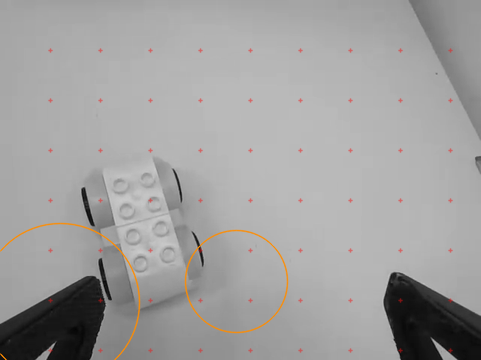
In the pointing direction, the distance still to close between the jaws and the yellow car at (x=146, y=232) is 7.2 centimeters.
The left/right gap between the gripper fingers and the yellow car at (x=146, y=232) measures 5.6 centimeters left.
